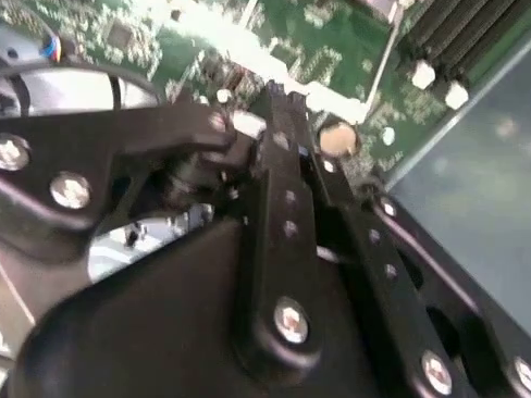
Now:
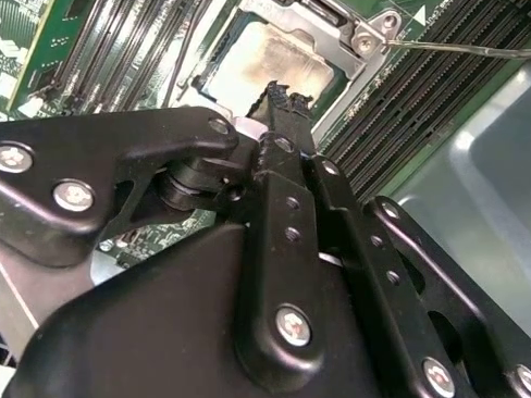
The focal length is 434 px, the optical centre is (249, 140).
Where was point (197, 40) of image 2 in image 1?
out of view
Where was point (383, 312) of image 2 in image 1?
on the gripper
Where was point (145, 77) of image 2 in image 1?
out of view
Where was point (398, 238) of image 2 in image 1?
on the gripper
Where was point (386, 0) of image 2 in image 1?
out of view
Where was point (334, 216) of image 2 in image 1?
on the gripper
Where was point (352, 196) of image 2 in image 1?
on the gripper
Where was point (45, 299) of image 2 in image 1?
on the gripper
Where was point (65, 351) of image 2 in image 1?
on the gripper
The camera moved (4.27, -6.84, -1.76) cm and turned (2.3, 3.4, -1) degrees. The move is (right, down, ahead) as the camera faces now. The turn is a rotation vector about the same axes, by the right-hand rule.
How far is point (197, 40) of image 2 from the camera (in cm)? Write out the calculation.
Match in image 1: out of view, so can't triangulate
Estimated depth ≈ 18.0 cm
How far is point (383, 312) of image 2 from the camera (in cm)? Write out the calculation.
Match in image 1: it moves with the camera, so can't triangulate
Estimated depth ≈ 7.4 cm
